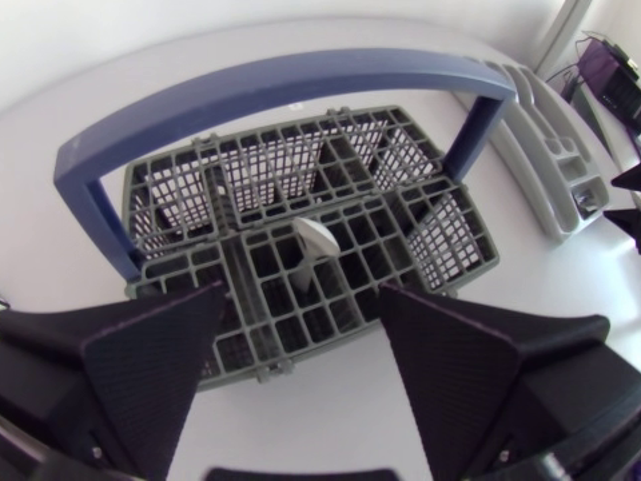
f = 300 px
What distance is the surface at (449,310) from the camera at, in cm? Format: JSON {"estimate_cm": 6.9}
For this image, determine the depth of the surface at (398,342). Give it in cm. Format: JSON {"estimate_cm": 9.6}
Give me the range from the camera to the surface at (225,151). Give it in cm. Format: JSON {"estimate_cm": 19.2}
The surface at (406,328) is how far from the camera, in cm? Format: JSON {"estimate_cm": 9.0}
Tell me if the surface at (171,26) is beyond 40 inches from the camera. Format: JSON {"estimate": false}
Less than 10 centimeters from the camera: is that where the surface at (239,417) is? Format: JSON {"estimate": false}
